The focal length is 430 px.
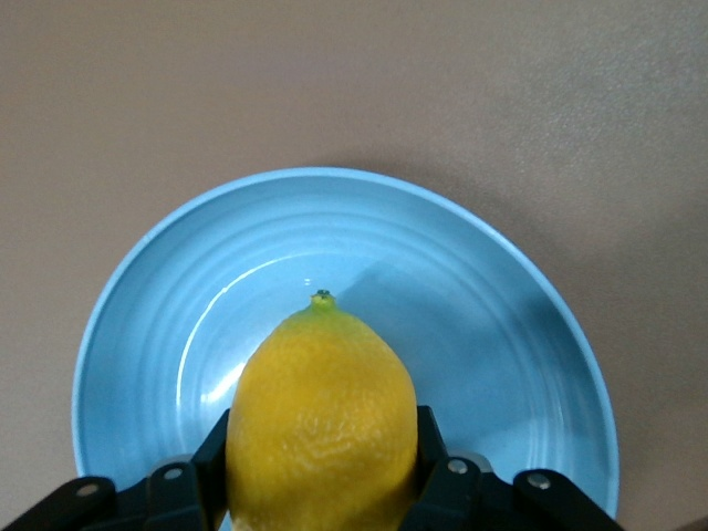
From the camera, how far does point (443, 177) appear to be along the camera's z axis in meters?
0.157

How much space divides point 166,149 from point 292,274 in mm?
76

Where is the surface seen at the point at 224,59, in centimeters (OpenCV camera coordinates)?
(-5.3, -8.2, 16.8)

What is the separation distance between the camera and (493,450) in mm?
153

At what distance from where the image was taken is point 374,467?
108 mm

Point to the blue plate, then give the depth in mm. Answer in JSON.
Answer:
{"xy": [497, 365], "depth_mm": 149}

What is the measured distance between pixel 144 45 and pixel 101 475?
0.172m

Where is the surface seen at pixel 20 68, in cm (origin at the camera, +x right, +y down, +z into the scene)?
(-14.7, -8.7, 18.5)

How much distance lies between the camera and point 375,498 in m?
0.107

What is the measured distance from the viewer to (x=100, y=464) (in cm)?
16.5

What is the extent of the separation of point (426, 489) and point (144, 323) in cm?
12.1

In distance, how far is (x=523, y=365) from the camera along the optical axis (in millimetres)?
146

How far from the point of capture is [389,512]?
0.357ft

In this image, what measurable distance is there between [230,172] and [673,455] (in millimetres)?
195

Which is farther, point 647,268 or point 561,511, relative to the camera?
point 647,268

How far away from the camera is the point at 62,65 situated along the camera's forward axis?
18.2 centimetres

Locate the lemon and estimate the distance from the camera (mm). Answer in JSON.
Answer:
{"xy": [321, 414], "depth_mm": 109}

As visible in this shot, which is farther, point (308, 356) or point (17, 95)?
point (17, 95)

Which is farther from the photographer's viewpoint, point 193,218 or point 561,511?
point 193,218
